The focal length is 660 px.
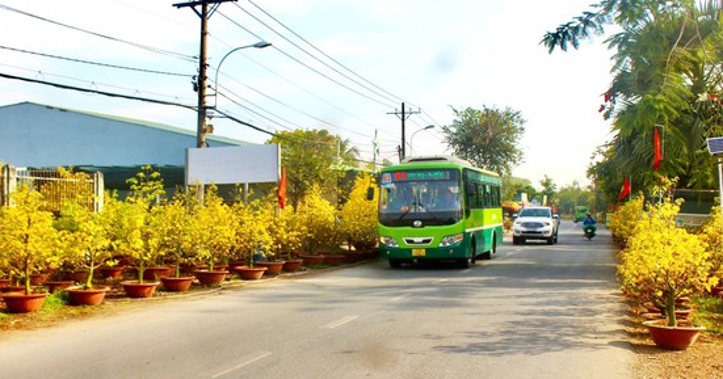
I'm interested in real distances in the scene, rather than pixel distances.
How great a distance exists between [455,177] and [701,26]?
24.1 feet

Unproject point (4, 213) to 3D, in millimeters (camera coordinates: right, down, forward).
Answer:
(-6023, 399, 11214)

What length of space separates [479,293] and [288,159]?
2364 centimetres

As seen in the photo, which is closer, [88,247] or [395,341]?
[395,341]

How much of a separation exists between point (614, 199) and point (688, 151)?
3276cm

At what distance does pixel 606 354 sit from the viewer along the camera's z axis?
26.0 ft

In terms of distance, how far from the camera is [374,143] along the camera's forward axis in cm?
5455

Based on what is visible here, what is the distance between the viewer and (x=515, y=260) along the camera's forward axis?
2286 centimetres

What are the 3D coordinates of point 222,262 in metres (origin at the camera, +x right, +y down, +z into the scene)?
(-3.87, 2.04, 18.47)

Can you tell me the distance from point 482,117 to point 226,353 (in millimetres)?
47291

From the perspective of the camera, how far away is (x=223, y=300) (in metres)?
13.2

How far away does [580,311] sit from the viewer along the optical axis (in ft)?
36.9

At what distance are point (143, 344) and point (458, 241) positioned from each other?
11639mm

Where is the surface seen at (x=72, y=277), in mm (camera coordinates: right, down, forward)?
(-6571, 2001, 15125)

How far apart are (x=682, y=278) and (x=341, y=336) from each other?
14.8 feet

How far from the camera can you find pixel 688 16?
13.9 meters

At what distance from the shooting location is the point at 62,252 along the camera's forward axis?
38.4ft

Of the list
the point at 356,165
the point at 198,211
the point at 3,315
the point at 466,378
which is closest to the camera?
the point at 466,378

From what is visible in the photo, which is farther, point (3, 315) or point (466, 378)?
point (3, 315)

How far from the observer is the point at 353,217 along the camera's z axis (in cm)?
2341

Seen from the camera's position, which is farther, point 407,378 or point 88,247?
point 88,247

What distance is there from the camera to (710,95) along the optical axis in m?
17.3

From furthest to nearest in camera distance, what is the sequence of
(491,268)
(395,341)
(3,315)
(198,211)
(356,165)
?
(356,165) → (491,268) → (198,211) → (3,315) → (395,341)
